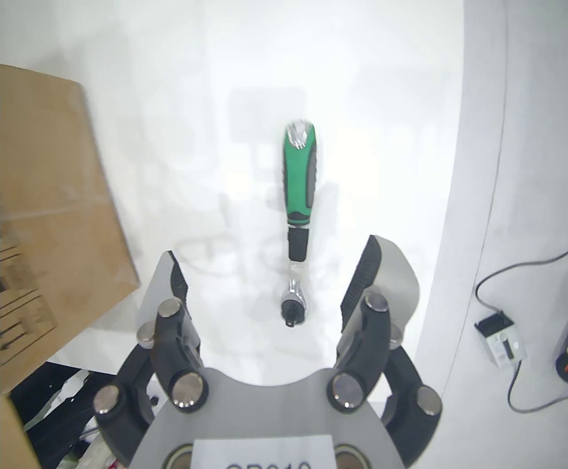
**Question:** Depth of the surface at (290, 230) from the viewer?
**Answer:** approximately 20.5cm

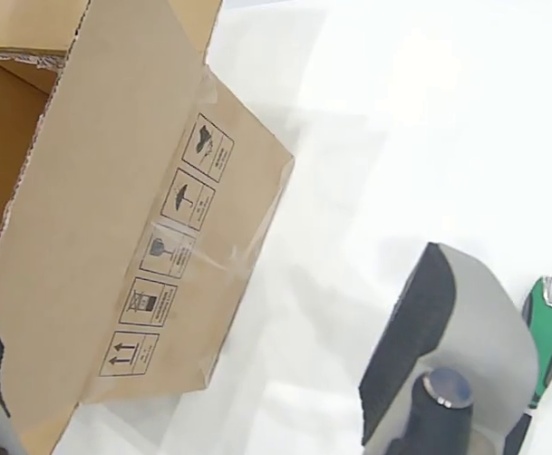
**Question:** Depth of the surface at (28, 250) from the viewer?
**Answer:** approximately 19.2cm

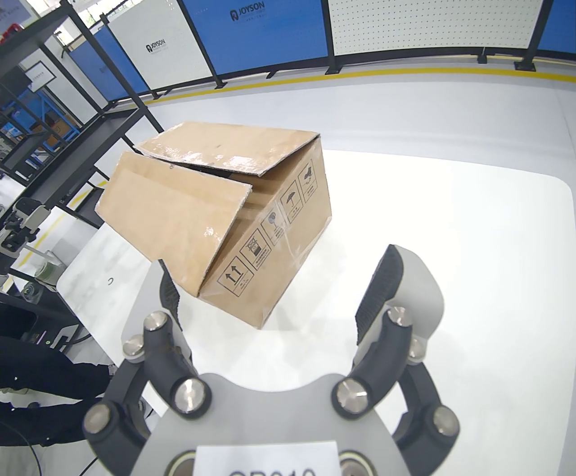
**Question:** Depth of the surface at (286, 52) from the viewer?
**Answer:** approximately 214.0cm

